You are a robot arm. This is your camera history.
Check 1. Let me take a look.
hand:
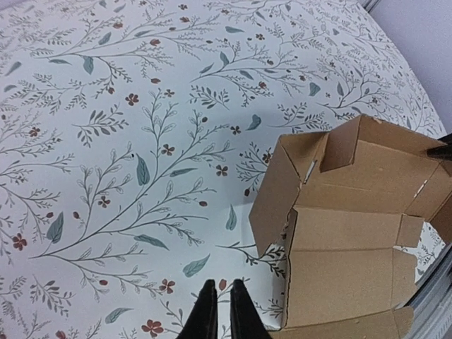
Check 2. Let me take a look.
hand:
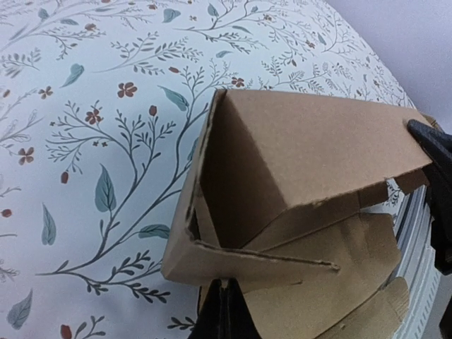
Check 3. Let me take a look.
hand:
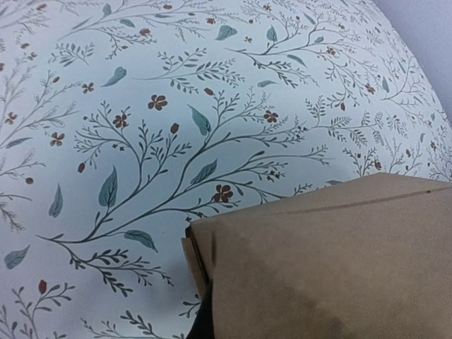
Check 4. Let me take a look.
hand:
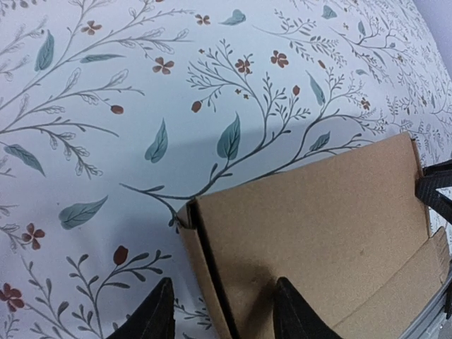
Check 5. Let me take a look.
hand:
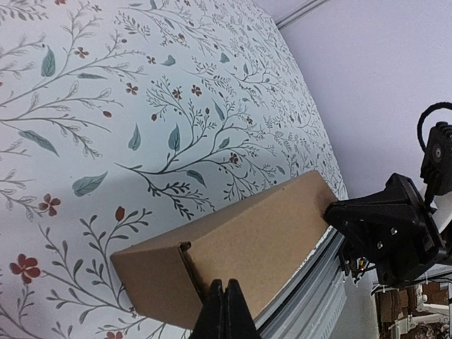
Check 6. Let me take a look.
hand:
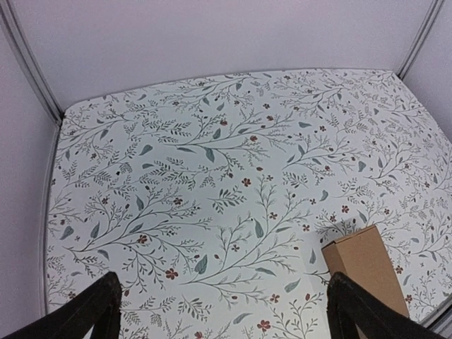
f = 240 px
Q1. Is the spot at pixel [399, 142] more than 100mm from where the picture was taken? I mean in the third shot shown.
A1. Yes.

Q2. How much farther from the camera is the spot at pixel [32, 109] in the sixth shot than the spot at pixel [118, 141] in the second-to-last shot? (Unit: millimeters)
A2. 251mm.

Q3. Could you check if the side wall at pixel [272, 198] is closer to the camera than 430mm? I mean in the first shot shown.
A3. Yes.

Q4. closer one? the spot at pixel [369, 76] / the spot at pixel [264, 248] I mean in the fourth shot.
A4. The spot at pixel [264, 248].

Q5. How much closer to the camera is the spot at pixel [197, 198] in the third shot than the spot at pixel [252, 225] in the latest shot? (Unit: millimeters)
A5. 213mm.

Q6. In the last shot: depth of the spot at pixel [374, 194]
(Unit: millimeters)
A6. 433mm.

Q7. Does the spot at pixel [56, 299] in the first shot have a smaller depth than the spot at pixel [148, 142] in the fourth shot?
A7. No.

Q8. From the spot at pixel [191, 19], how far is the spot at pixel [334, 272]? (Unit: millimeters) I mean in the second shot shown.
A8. 303mm.

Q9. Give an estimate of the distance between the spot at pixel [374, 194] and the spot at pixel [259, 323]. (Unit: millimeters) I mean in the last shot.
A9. 340mm.

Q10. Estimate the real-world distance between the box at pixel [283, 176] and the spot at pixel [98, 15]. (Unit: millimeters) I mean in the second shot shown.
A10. 255mm.

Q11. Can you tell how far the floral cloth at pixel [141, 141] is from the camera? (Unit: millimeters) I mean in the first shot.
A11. 251mm.

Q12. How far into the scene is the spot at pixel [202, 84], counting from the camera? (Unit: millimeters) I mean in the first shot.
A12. 296mm.

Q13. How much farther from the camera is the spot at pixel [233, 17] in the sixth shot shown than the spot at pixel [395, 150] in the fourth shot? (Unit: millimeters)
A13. 348mm.

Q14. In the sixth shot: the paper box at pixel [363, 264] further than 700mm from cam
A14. No.

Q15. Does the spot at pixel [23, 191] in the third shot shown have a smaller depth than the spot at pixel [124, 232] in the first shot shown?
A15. Yes.

